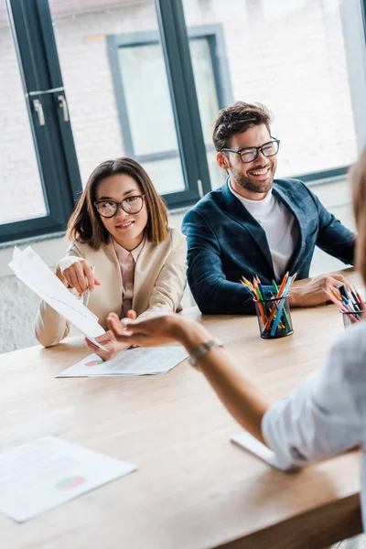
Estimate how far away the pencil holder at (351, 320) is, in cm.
139.2
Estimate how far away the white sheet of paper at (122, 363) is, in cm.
152.8
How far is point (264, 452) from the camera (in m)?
0.96
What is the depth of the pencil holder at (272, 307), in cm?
157.8
